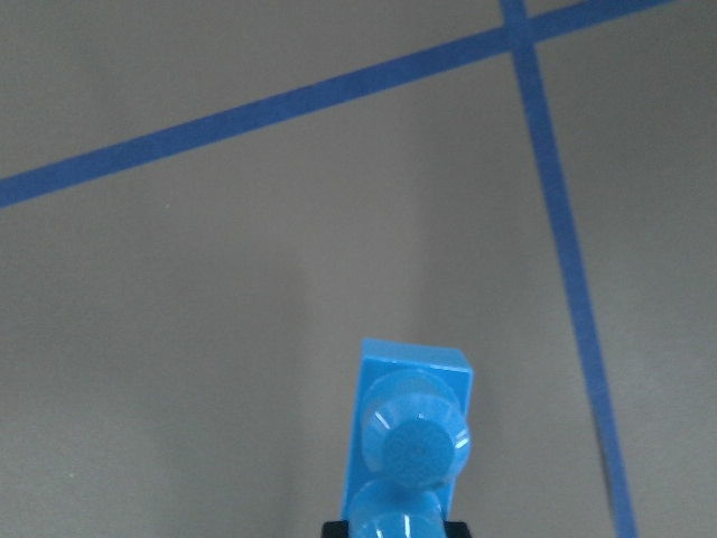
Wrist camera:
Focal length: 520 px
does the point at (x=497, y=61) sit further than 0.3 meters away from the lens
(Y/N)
N
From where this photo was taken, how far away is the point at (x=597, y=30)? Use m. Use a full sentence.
The distance from the camera to the point at (x=597, y=30) is 0.229 meters.
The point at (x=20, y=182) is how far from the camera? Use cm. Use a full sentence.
The depth of the point at (x=20, y=182) is 20.9 centimeters.
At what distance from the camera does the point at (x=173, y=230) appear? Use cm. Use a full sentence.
The distance from the camera to the point at (x=173, y=230) is 21.7 centimeters.
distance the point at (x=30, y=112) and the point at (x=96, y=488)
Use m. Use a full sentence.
From the point at (x=30, y=112) to the point at (x=96, y=488) it is 0.162 meters.
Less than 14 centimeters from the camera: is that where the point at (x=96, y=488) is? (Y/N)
N
